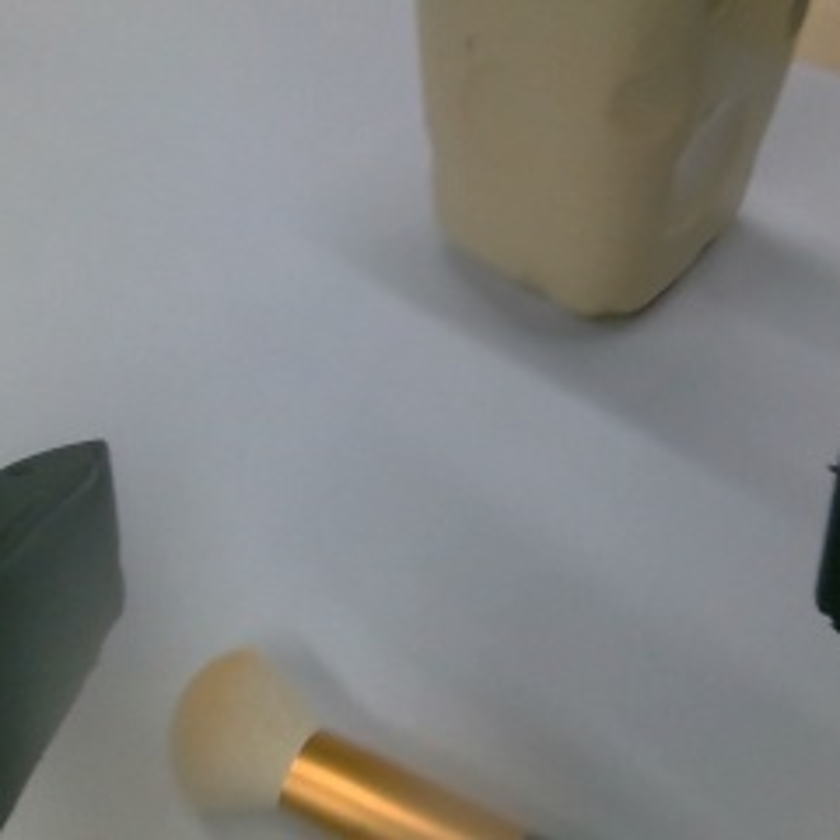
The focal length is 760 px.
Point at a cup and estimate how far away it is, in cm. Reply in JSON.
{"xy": [607, 141], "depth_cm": 17.6}
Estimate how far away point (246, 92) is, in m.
0.328
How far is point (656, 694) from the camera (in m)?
0.168
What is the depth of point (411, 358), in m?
0.232
